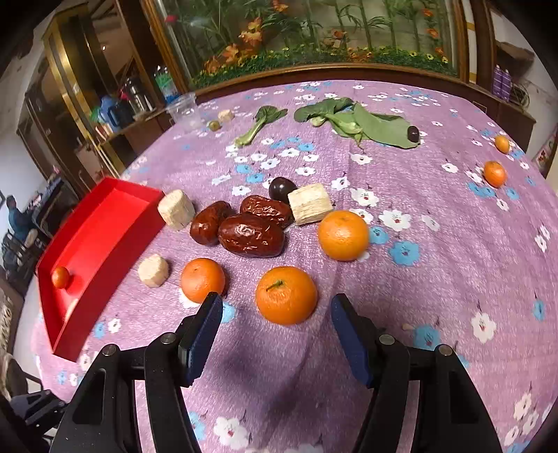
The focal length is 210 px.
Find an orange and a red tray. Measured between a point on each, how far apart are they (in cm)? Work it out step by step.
Orange: pixel (285, 291), depth ≈ 11.4 cm
Red tray: pixel (117, 221), depth ≈ 25.5 cm
Offset in the image plane ≈ 24.9 cm
Depth offset = 25.5 - 11.4 = 14.1 cm
Total distance = √(offset in the image plane² + depth offset²) = √(24.9² + 14.1²) = 28.6 cm
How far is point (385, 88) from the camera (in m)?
0.386
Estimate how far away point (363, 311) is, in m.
0.123
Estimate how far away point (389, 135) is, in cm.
23.7
